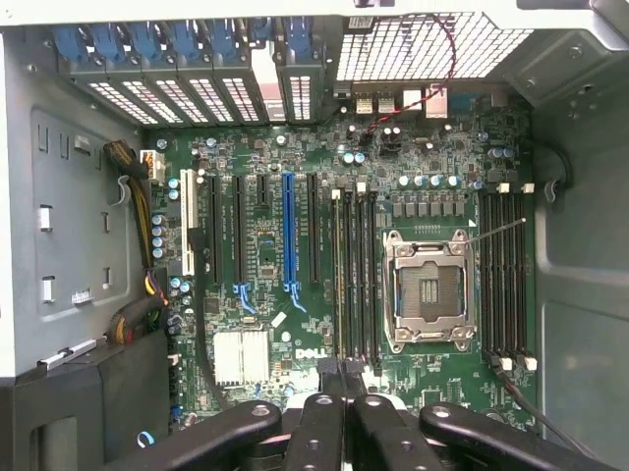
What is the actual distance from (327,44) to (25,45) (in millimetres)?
158

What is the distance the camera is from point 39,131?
20.2cm

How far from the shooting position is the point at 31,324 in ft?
0.632

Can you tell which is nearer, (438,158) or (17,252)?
(17,252)

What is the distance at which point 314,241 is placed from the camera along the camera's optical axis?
320mm

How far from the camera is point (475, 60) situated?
0.857 feet

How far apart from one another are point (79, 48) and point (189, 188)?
125 millimetres

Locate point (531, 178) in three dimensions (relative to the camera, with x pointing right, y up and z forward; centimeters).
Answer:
(18.6, 5.3, 32.8)

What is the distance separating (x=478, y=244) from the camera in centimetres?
32.7

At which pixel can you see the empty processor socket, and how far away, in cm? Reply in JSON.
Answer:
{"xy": [428, 290], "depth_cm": 32.4}

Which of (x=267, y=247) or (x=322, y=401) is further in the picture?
(x=267, y=247)

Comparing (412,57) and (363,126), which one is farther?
(363,126)

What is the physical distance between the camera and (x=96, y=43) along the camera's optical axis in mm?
203

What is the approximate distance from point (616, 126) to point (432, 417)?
24.4cm

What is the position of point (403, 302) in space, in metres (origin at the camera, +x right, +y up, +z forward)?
(0.075, -0.052, 0.324)

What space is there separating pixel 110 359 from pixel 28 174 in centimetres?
11.1

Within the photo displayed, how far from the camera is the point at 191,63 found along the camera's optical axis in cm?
21.6

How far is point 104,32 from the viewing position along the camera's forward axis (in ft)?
0.647
